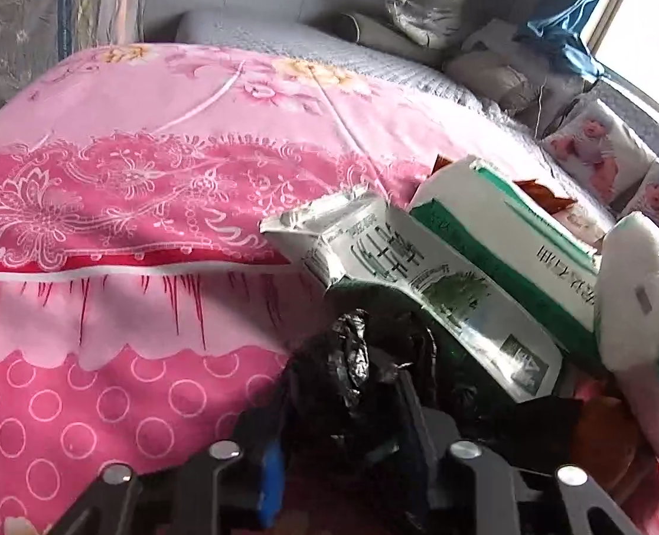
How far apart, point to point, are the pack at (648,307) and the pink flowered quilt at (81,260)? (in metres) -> About 0.256 m
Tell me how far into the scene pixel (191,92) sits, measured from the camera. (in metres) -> About 0.298 m
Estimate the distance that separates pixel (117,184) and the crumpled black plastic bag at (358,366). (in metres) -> About 0.175 m
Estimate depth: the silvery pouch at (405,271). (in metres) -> About 0.175 m
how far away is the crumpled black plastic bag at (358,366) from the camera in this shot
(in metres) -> About 0.112 m
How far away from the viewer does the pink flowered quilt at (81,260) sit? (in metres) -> About 0.146 m
